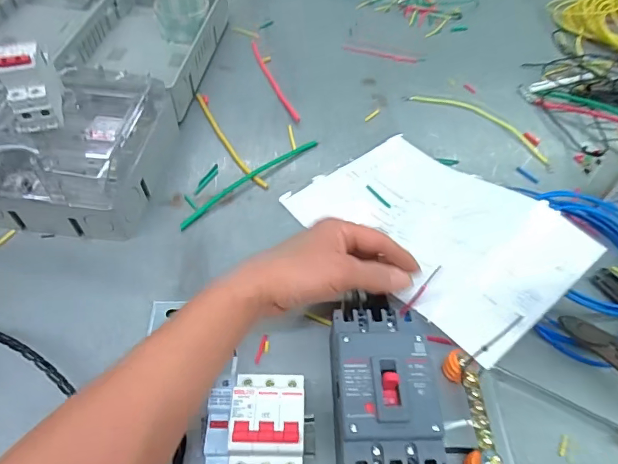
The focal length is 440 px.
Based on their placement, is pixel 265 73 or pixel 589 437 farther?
pixel 265 73

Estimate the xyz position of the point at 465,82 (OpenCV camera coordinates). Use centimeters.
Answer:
(24.9, -23.7, 70.2)

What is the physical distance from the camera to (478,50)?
30.21 inches

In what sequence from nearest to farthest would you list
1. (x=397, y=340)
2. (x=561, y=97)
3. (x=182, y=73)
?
1. (x=397, y=340)
2. (x=182, y=73)
3. (x=561, y=97)

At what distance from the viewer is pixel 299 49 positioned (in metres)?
0.737

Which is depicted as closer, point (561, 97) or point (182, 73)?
point (182, 73)

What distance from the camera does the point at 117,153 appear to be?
0.473 m

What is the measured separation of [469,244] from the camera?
48.2cm

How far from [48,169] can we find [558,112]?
26.85 inches

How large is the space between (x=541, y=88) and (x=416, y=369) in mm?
545

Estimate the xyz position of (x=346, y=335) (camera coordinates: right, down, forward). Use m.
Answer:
(0.031, 0.085, 0.364)

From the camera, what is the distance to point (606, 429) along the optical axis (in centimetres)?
40.0

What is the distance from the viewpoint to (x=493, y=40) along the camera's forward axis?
0.785 meters

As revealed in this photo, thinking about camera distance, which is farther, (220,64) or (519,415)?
(220,64)

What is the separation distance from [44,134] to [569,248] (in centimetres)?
56.8

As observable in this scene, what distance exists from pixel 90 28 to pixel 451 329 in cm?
66.4

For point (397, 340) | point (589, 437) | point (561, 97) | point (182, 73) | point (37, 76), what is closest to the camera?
point (397, 340)

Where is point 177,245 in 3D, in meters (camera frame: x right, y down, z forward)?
(-0.147, 0.015, 0.494)

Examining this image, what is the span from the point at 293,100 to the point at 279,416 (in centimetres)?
46.8

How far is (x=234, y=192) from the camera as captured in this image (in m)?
0.549

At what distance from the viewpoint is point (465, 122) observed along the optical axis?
25.65 inches

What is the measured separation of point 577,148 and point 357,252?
0.434 meters

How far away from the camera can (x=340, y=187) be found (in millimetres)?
560
